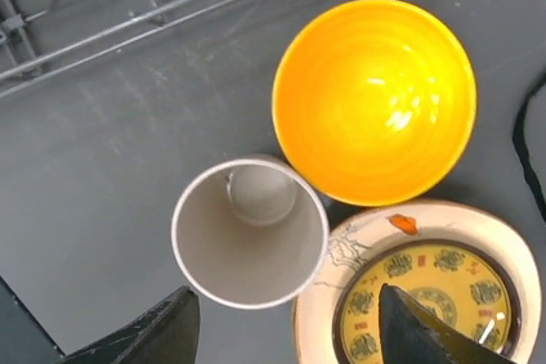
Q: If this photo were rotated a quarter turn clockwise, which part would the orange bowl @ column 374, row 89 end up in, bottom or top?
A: bottom
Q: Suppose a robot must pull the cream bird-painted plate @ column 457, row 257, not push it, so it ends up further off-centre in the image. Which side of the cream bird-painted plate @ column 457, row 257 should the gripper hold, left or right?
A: right
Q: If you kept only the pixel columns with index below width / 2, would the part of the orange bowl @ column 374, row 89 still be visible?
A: no
